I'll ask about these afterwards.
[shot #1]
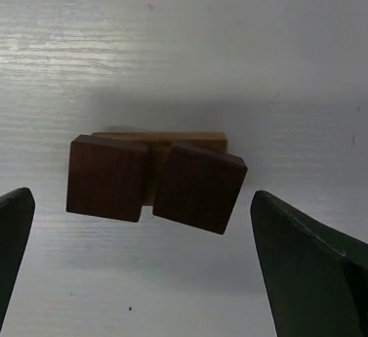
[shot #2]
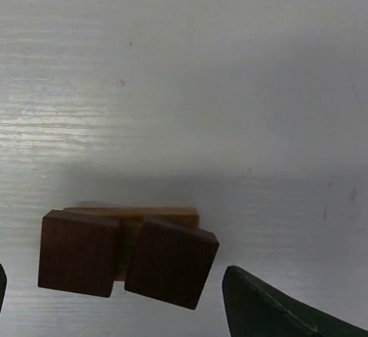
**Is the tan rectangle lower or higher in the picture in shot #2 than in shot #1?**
lower

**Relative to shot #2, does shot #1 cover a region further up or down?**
down

